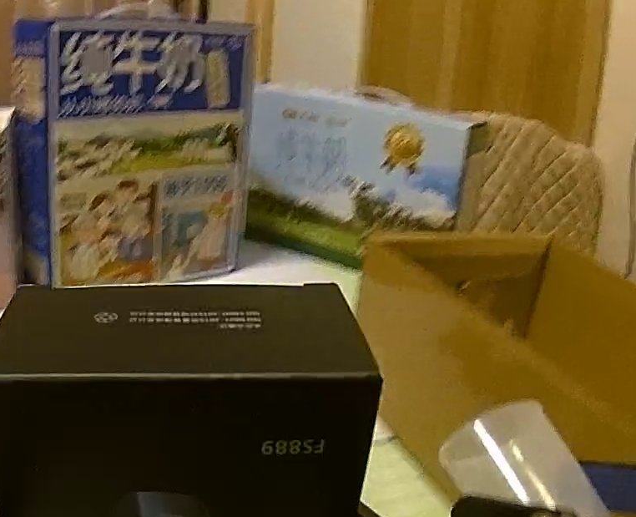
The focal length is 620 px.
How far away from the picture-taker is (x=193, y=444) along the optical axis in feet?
0.303

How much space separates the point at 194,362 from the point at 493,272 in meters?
0.499

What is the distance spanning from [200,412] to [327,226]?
68.7 cm

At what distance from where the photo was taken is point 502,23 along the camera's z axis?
928 mm

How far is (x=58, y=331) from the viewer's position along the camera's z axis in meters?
0.097

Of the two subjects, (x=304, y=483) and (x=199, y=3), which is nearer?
(x=304, y=483)

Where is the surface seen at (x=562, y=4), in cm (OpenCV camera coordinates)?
(43.9, -44.4, 96.4)

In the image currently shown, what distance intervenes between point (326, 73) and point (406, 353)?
62.8 cm

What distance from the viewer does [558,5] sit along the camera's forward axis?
3.156 feet

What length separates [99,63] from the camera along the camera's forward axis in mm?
520

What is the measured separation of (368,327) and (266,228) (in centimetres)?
35.4

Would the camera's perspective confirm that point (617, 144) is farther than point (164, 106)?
Yes

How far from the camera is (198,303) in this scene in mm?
111

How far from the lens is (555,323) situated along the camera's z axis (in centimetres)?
58.3

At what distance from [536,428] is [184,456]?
0.172m

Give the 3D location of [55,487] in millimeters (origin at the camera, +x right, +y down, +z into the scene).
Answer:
(-42, 37, 91)

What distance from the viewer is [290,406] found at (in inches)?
3.72

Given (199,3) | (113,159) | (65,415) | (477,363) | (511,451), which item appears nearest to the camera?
(65,415)

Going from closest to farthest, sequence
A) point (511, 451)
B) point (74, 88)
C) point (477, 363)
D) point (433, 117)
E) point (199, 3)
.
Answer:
point (511, 451) < point (477, 363) < point (74, 88) < point (433, 117) < point (199, 3)

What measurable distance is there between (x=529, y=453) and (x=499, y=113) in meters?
0.854

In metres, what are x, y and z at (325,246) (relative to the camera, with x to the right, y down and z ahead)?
(0.010, -0.015, 0.783)

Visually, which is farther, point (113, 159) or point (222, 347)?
point (113, 159)

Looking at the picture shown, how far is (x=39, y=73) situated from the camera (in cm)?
49.4
